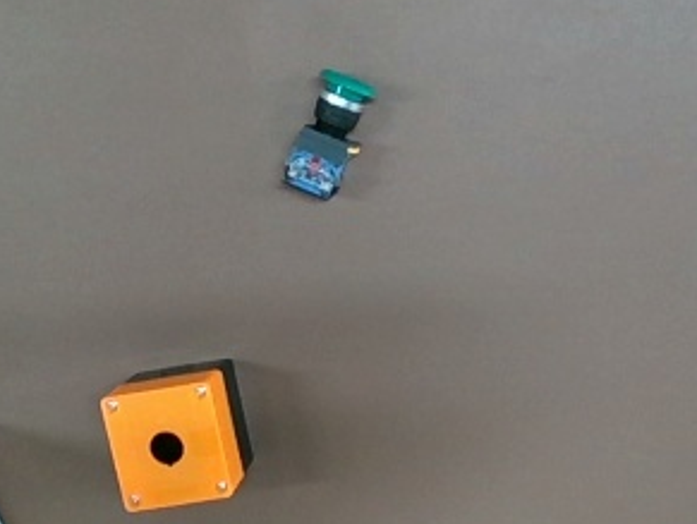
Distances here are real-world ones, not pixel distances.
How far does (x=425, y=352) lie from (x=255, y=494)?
16.0 cm

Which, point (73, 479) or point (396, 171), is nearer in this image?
point (396, 171)

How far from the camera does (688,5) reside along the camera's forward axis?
1.917 ft

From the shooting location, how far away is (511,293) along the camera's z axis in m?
0.626

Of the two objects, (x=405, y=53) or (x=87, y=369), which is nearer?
(x=405, y=53)

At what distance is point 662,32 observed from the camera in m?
0.589

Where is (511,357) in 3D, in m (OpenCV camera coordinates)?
(0.113, 0.066, 0.632)

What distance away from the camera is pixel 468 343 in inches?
24.98

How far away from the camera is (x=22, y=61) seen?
0.643 m

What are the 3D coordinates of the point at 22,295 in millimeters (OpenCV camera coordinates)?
(-224, 23, 667)

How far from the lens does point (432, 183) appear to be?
622 mm

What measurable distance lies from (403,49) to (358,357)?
0.694ft

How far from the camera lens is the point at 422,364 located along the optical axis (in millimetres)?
641

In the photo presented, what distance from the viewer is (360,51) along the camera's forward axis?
0.615 m

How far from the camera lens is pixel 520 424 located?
63.8 centimetres

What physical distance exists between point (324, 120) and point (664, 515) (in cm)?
36.2

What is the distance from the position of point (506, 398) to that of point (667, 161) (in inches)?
7.67

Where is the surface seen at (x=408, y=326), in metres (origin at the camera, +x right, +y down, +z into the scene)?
(0.042, 0.045, 0.638)

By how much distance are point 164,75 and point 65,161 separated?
9.0 centimetres

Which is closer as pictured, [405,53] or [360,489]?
[405,53]

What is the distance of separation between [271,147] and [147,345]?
0.165 meters
